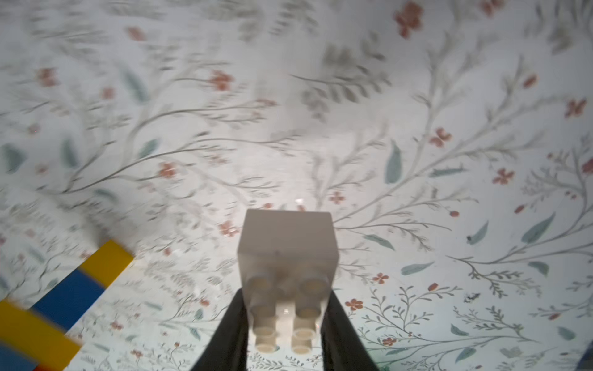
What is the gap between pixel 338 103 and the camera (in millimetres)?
153

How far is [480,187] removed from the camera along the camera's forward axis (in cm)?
16.9

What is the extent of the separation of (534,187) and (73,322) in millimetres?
391

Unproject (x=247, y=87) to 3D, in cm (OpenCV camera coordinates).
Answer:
(-3.0, -6.5, 15.3)

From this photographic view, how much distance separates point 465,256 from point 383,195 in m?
0.104

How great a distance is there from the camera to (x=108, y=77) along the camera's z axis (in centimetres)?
15.8

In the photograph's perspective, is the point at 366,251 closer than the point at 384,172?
No

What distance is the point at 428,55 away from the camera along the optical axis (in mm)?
136

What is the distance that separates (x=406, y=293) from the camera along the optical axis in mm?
225

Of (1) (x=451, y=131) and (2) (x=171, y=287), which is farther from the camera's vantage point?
(2) (x=171, y=287)

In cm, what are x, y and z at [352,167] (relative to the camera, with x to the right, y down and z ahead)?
(5.4, -1.1, 17.2)

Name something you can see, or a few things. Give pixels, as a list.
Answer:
- white brick [287,254]

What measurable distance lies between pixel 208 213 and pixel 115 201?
0.310ft

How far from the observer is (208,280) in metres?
0.242

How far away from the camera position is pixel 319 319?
0.084 metres

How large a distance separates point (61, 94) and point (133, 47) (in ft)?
0.254

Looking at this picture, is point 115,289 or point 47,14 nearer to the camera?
point 47,14

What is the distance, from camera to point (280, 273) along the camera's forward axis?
69 mm
